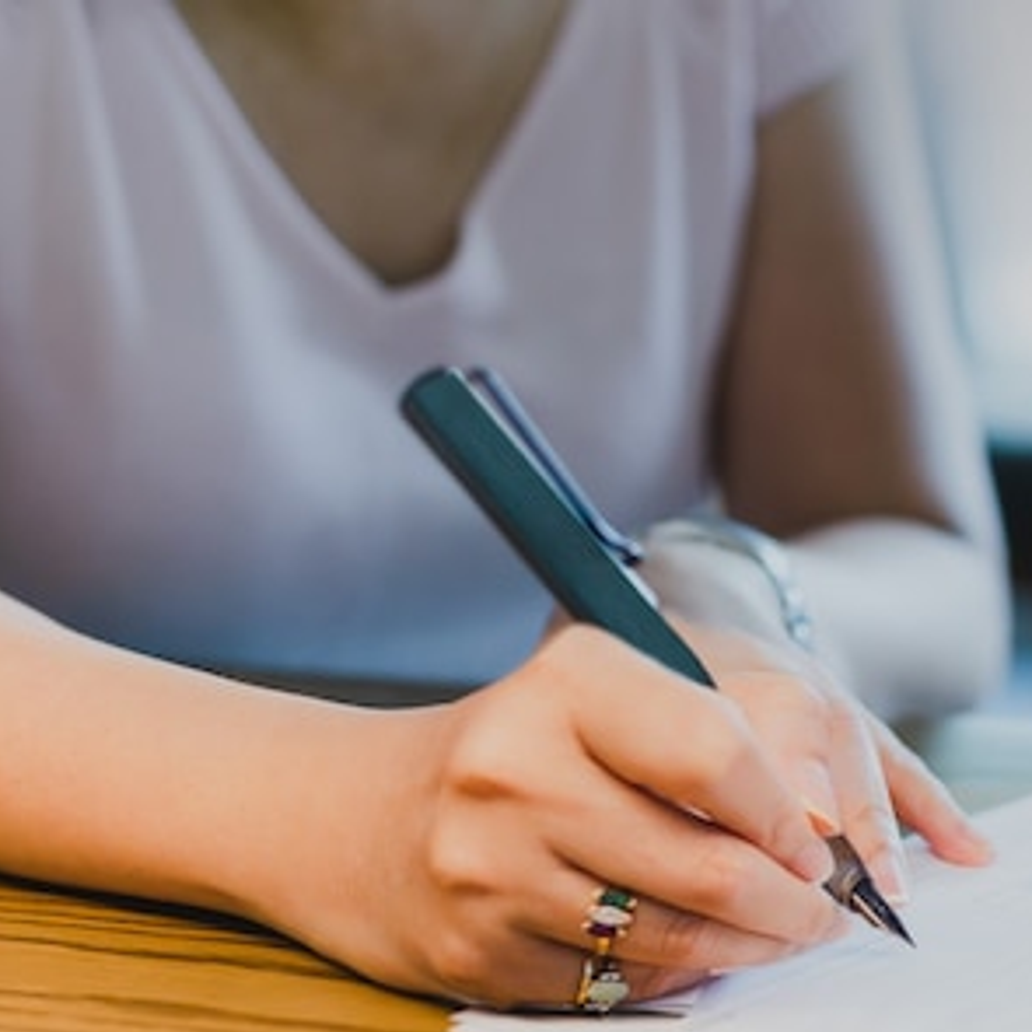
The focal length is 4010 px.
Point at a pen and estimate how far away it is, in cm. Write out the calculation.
Location: (578, 550)
Edge pixels: (425, 376), (907, 942)
Apparent span = sqrt((907 - 425)**2 + (942 - 376)**2) = 743 px
Actual span ~ 14.0 cm
Depth = focal length * actual span / apparent span = 4010 * 14.0 / 743 = 75.6 cm
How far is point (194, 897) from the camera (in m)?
0.75
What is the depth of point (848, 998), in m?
0.70
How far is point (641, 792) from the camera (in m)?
0.69
